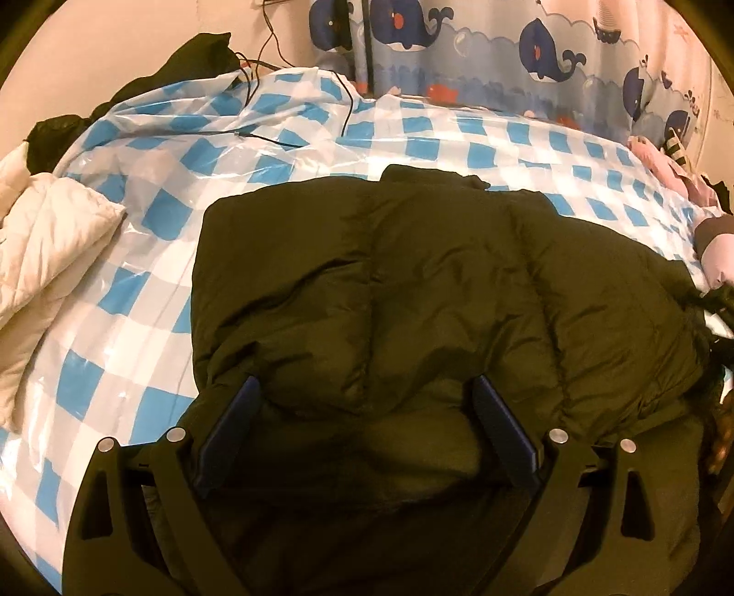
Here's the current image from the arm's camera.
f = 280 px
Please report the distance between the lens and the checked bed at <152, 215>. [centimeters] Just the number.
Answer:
25.7
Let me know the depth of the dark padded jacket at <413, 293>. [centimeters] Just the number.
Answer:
13.5
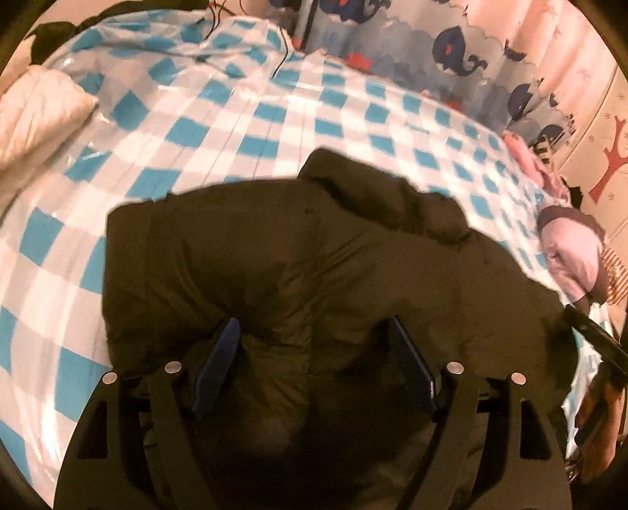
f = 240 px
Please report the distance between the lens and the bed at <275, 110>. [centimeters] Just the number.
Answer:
38.7
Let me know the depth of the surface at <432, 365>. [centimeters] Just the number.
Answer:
7.5
